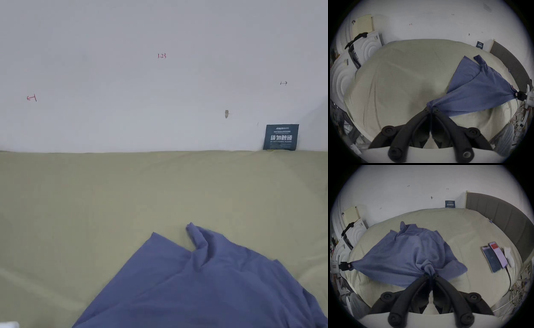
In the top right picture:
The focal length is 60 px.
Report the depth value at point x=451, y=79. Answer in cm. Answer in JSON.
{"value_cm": 22.5}

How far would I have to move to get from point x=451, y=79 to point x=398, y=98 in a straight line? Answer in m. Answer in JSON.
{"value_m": 0.198}

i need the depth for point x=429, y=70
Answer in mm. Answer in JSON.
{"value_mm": 246}

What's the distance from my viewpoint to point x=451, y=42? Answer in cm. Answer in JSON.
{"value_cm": 60.3}

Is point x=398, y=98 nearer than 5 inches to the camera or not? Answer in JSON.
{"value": false}

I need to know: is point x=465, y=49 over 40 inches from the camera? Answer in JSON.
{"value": false}

